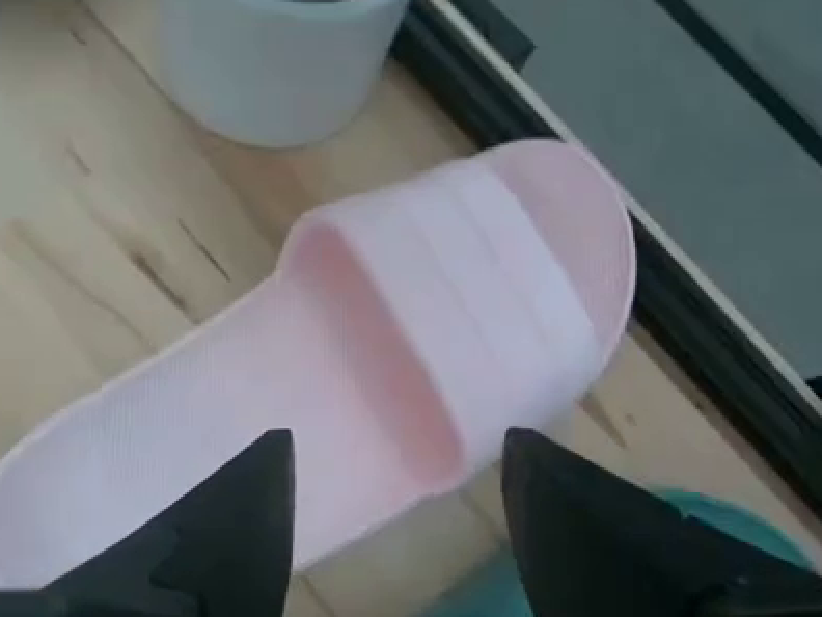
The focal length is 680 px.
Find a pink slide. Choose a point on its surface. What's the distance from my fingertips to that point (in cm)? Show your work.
Where the fingertips would meet: at (401, 451), depth ≈ 10.9 cm
Pink slide: at (424, 335), depth ≈ 19.4 cm
Forward = object depth − fingertip depth = 19.4 − 10.9 = 8.5 cm
Right of the fingertips ≈ 1.5 cm
Down from the fingertips ≈ -1.9 cm
Distance = √(forward² + right² + down²) = √(8.5² + 1.5² + (-1.9)²) = 8.8 cm
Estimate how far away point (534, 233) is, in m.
0.224
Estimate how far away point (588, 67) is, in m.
1.442
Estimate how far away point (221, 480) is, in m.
0.083
